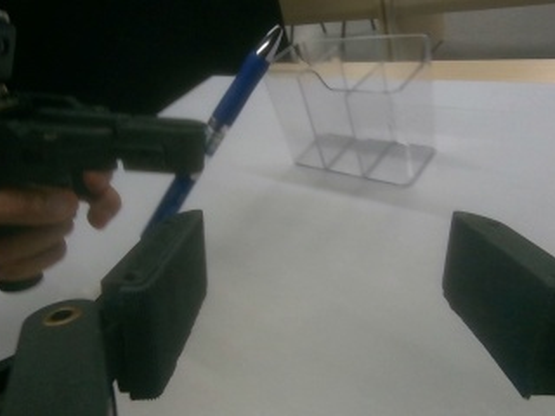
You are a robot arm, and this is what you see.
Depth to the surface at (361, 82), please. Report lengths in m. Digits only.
0.312
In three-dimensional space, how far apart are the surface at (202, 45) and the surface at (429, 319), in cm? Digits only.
127.8
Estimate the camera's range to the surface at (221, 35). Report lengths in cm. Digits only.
132.2
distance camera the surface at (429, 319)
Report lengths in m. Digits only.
0.217
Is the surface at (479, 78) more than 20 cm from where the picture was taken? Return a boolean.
True
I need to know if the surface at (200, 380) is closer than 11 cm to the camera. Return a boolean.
False
